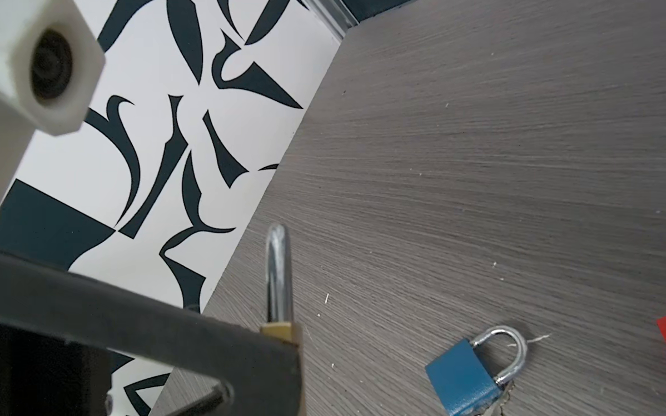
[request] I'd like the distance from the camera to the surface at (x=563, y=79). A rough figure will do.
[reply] 33 centimeters
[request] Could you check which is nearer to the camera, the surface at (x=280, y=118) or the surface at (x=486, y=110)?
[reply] the surface at (x=486, y=110)
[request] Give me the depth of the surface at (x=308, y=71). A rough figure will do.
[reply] 69 centimeters
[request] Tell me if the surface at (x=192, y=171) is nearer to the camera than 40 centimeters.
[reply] no
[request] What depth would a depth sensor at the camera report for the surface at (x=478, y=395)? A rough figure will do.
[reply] 23 centimeters
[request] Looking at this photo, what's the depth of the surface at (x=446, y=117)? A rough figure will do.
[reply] 39 centimeters
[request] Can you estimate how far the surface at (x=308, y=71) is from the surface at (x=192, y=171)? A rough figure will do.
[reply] 27 centimeters
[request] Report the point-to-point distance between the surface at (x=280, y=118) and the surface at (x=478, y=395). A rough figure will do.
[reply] 54 centimeters
